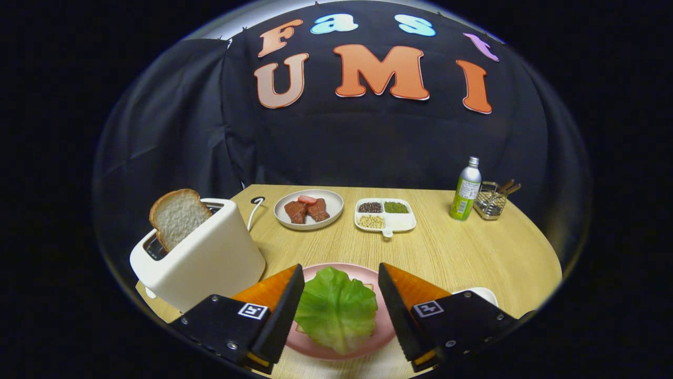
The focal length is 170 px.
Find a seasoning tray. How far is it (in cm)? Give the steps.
Pixel: (398, 221)
Opposite edges: (354, 217), (415, 217)
Size in the image = 415 − 354 = 61 px
Physical size ≈ 17.0 cm
Depth = focal length × physical size ÷ size in the image = 170 × 17.0 ÷ 61 = 47.4 cm
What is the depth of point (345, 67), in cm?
51.1
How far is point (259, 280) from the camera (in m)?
0.276
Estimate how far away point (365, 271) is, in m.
0.264
